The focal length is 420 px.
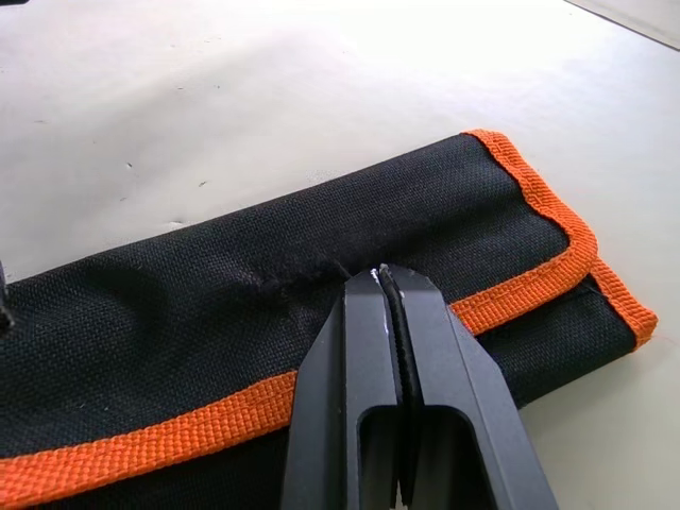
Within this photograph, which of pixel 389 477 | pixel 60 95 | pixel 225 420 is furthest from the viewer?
pixel 60 95

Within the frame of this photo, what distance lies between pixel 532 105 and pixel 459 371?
13.3 centimetres

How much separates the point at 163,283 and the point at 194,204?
44 millimetres

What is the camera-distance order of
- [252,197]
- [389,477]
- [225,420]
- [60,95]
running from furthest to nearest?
[60,95] → [252,197] → [225,420] → [389,477]

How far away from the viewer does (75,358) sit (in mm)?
92

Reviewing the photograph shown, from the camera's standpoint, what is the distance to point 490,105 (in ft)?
0.52

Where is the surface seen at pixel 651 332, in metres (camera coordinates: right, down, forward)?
(0.079, 0.021, 0.103)

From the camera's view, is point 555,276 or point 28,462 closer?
point 28,462

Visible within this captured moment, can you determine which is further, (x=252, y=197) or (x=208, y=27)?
(x=208, y=27)

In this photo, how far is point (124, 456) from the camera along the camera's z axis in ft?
0.27

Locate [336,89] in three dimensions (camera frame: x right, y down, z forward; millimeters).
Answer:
(-1, -66, 169)

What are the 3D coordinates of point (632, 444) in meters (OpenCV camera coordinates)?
(0.066, 0.044, 0.091)

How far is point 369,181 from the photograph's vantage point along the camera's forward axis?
12.4 centimetres

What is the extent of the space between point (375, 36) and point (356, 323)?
0.16 m

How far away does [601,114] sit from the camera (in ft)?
0.50

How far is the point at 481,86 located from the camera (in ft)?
0.54

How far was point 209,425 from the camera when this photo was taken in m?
0.08

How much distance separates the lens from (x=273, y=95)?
0.17 meters

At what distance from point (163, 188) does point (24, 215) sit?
0.05 m

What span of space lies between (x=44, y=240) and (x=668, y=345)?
0.603 feet

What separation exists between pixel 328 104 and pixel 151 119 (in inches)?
2.80

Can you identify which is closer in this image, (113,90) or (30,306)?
(30,306)

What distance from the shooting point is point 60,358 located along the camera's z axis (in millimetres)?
92
